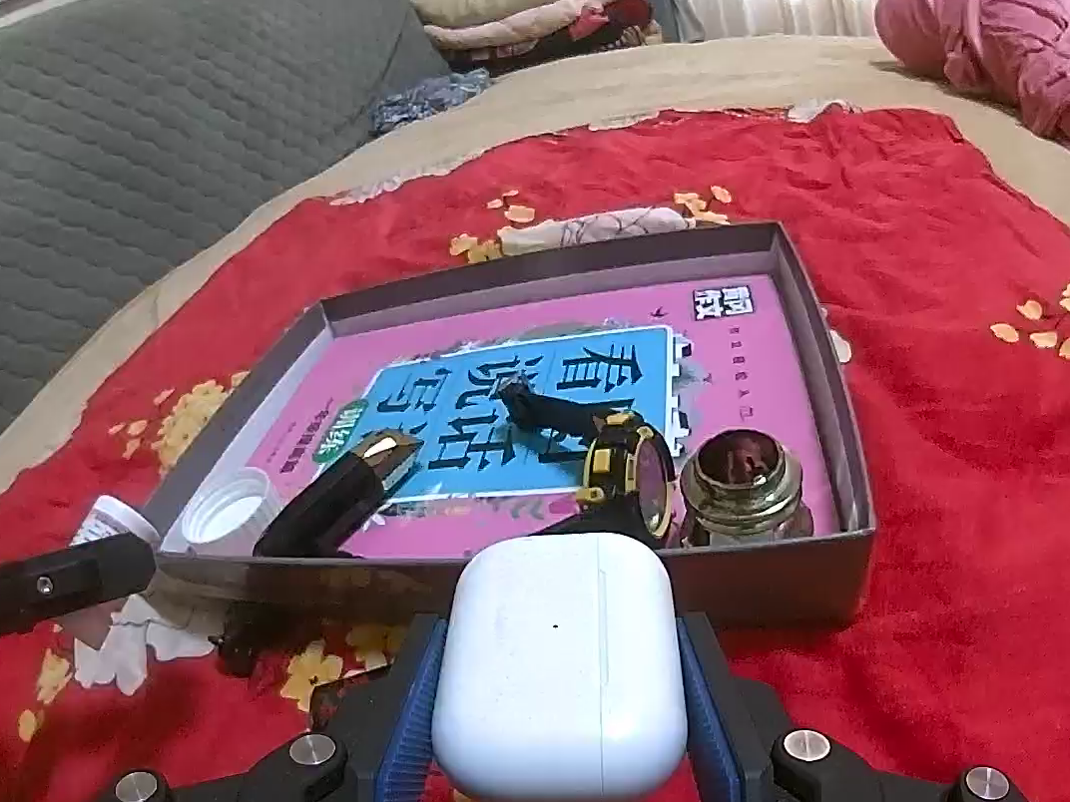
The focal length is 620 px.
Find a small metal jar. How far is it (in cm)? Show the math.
Location: (739, 482)
Endpoints: (682, 492), (801, 480)
Span in the image = √((801 − 682)² + (492 − 480)²) = 120 px
Actual span ≈ 3.5 cm
Depth = focal length × actual span ÷ span in the image = 620 × 3.5 ÷ 120 = 18.1 cm
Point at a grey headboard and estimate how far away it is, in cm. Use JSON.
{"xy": [218, 72], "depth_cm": 85.4}
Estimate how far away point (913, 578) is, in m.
0.168
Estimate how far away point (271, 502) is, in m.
0.260
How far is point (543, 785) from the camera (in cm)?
8.8
